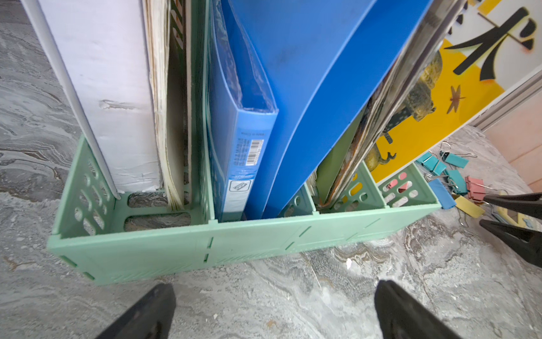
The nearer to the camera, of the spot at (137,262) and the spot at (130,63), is the spot at (130,63).
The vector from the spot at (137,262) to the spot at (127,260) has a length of 1 cm.
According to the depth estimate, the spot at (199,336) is 18 cm from the camera.
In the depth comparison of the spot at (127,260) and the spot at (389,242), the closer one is the spot at (127,260).
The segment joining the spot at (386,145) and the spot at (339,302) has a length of 17 cm.
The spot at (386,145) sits 26 cm from the camera.
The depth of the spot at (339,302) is 22 cm.
